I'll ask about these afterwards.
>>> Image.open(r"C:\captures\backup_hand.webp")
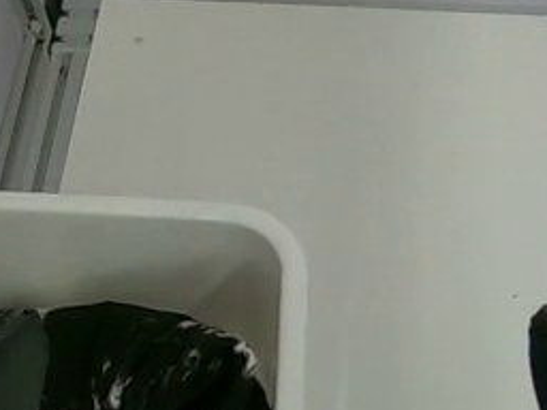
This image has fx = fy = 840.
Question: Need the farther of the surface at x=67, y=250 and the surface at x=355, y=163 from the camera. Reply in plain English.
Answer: Farther: the surface at x=355, y=163

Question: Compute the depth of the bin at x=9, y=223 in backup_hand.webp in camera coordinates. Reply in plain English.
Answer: Close to 44.2 centimetres.

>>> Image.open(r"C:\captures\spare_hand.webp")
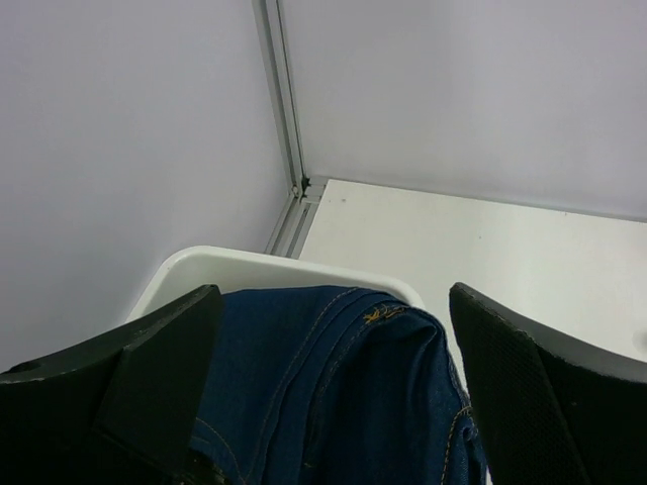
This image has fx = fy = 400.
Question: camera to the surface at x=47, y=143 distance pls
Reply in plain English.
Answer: The depth is 27.1 centimetres.

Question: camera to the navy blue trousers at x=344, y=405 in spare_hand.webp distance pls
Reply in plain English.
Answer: The depth is 29.3 centimetres.

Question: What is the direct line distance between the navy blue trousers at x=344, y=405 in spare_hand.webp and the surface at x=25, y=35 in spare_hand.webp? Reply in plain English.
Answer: It's about 32.7 centimetres.

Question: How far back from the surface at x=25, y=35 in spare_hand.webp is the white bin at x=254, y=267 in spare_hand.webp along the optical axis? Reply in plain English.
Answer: About 17.2 centimetres.

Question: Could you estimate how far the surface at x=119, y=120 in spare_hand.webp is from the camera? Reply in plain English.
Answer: Depth: 33.2 centimetres.

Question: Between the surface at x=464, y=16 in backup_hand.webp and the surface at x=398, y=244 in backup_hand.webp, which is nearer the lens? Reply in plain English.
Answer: The surface at x=398, y=244 in backup_hand.webp is closest.

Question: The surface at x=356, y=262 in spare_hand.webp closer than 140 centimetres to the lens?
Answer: Yes

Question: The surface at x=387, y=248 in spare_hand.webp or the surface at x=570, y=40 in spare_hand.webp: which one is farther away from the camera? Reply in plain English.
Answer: The surface at x=387, y=248 in spare_hand.webp is more distant.

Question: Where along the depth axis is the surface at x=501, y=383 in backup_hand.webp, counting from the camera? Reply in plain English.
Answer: Around 55.2 centimetres.

